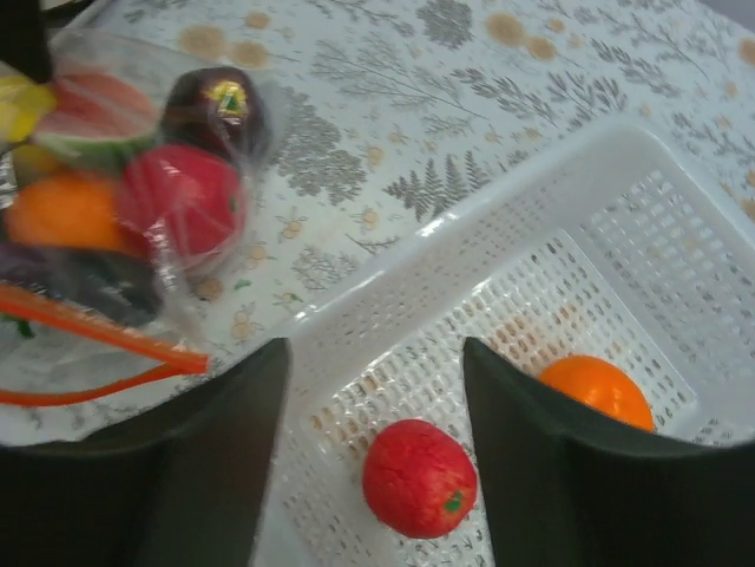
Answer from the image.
**Question:** Could you tell me how far to the left or right the orange ball at column 591, row 380 is from the fingers? Roughly is fine.
**Answer:** 6 inches right

**Question:** In order to align with the purple eggplant at column 111, row 284, should the arm translate left or right?
**Answer:** left

**Question:** Give the along-axis distance from the fingertip plane to the orange ball at column 591, row 380. Roughly is fine.
**Answer:** 3 inches

**Question:** Does reaching the watermelon slice at column 100, row 124 mean moving the hand left or right?
**Answer:** left

